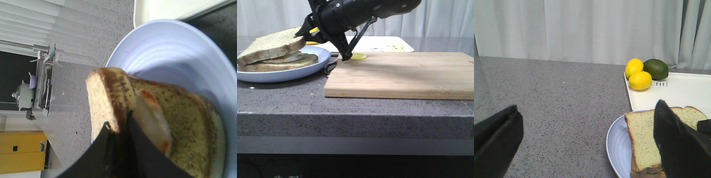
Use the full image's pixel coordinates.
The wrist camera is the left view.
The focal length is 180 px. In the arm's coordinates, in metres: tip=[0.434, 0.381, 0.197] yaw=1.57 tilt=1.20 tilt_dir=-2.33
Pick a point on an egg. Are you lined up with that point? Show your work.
Egg: at (148, 111)
Going straight down, the gripper lands at: (164, 136)
Error right in the image: about -0.002 m
Error up in the image: about 0.017 m
Image right, in the arm's axes = (cos(yaw), sin(yaw)) = (cos(1.57), sin(1.57)) = (0.001, 1.000)
Image up, in the arm's axes = (-sin(yaw), cos(yaw)) = (-1.000, 0.001)
Move = error right * image right + error up * image up = -0.002 * (0.001, 1.000) + 0.017 * (-1.000, 0.001) = (-0.017, -0.002) m
Target = tip + move = (0.434, 0.381) + (-0.017, -0.002) = (0.417, 0.379) m
Length of the move = sqrt((-0.017)^2 + (-0.002)^2) = 0.017 m
Lined up (within 0.02 m)? 0.017 < 0.02, so yes
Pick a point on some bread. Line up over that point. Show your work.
Bread: at (107, 95)
Going straight down, the gripper lands at: (164, 136)
Error right in the image: about 0.014 m (measured parallel to the ground, though from here the point appears left of the landing spot)
Error up in the image: about 0.020 m
Image right, in the arm's axes = (cos(yaw), sin(yaw)) = (cos(1.57), sin(1.57)) = (0.001, 1.000)
Image up, in the arm's axes = (-sin(yaw), cos(yaw)) = (-1.000, 0.001)
Move = error right * image right + error up * image up = 0.014 * (0.001, 1.000) + 0.020 * (-1.000, 0.001) = (-0.020, 0.014) m
Target = tip + move = (0.434, 0.381) + (-0.020, 0.014) = (0.414, 0.395) m
Length of the move = sqrt((-0.020)^2 + 0.014^2) = 0.024 m
Lined up to begin with (within 0.02 m)? 0.024 >= 0.02, so no
